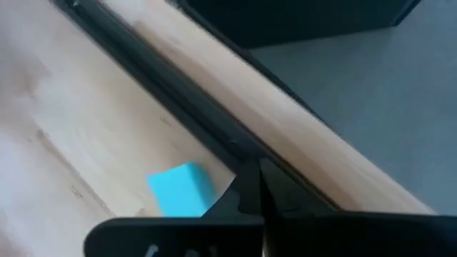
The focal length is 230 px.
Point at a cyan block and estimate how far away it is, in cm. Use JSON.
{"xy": [181, 185], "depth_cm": 12.7}
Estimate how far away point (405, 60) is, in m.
0.78
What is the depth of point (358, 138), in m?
0.83
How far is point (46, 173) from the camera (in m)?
0.18
